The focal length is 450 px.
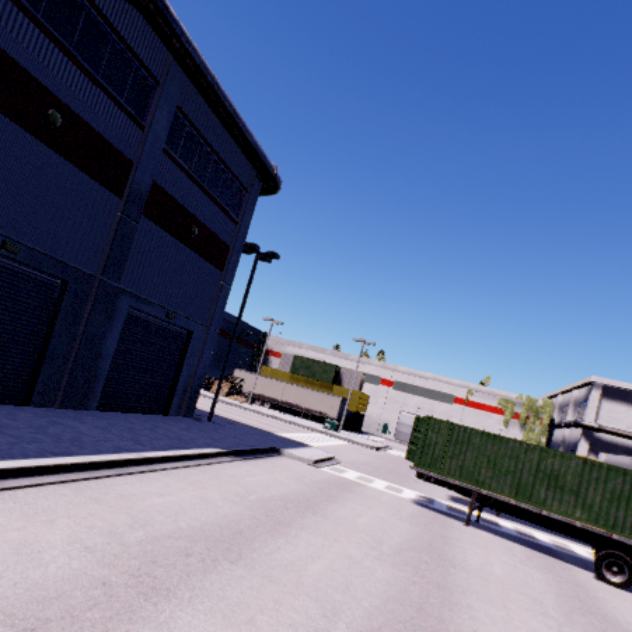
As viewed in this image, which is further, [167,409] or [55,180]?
[167,409]

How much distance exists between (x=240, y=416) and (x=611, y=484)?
25671mm

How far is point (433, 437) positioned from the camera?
1799 cm

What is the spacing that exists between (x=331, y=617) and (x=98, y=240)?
47.3ft

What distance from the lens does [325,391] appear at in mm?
60283

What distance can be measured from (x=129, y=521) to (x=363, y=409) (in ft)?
172

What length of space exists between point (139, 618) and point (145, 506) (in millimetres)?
4079

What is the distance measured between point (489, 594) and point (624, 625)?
3.49 metres

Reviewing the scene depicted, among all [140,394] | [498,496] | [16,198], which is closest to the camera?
[16,198]

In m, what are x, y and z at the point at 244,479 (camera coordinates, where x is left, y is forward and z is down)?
(2.29, 13.71, 5.24)

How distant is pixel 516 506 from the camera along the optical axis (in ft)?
52.9

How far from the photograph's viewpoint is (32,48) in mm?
12794

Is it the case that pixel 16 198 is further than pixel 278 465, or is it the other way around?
pixel 278 465

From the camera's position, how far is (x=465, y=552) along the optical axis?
12577mm

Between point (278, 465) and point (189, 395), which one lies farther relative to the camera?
point (189, 395)

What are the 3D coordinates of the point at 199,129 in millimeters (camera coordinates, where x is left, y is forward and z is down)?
(5174, 20226, -8063)

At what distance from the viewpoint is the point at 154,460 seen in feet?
40.1

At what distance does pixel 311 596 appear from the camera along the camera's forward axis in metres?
6.93

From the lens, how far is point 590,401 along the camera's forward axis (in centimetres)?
6107

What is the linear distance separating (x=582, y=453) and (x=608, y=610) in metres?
57.1

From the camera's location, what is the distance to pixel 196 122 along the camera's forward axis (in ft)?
65.5

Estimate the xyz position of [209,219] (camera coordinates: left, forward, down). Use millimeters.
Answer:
(5262, 22117, -4603)

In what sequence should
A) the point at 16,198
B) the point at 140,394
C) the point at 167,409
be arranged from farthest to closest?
the point at 167,409 → the point at 140,394 → the point at 16,198
